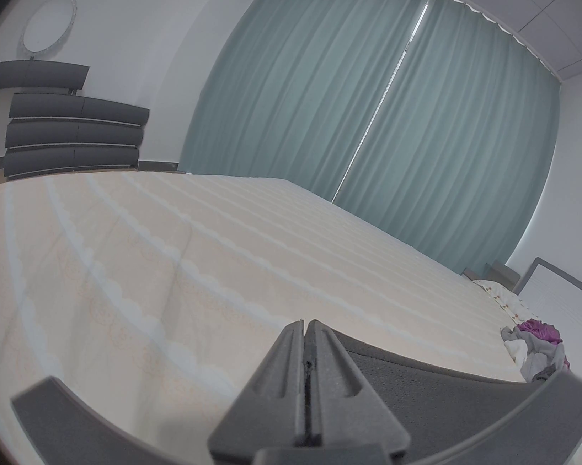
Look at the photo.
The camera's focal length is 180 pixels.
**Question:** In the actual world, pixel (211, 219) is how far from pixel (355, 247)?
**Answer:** approximately 14.8 inches

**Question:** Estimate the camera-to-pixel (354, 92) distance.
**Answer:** approximately 44.3 inches

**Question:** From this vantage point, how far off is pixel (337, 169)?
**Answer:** approximately 51.8 inches

